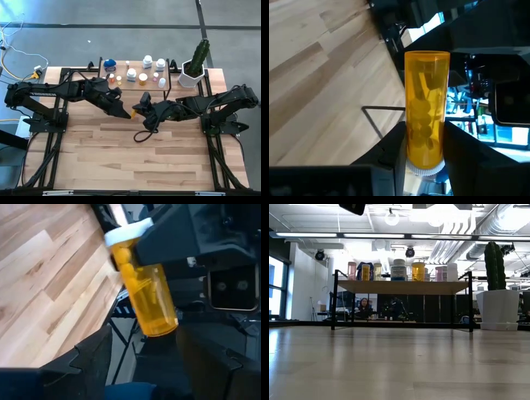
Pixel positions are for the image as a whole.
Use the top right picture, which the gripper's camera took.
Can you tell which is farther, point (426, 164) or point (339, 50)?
point (339, 50)

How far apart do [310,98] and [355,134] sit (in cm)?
15.8

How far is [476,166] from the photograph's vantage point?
5.8cm

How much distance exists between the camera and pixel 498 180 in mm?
46

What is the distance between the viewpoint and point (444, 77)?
0.296 ft

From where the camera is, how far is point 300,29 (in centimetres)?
35.2

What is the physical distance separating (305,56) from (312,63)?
0.058ft

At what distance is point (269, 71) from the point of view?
1.009 ft

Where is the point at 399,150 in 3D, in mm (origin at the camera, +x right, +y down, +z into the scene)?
(0, 21, 71)

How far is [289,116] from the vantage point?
0.335 m

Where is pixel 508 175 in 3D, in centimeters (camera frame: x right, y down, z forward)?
(2.7, 1.9, 4.2)

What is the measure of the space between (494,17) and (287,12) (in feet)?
1.212

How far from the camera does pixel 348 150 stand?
1.493 ft

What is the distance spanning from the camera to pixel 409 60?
0.285 ft

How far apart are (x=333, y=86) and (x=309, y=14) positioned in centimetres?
15.5

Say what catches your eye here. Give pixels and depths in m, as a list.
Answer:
- orange bottle (426, 106): 0.090 m

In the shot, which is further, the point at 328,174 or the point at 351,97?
the point at 351,97

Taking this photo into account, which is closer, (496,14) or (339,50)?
(496,14)
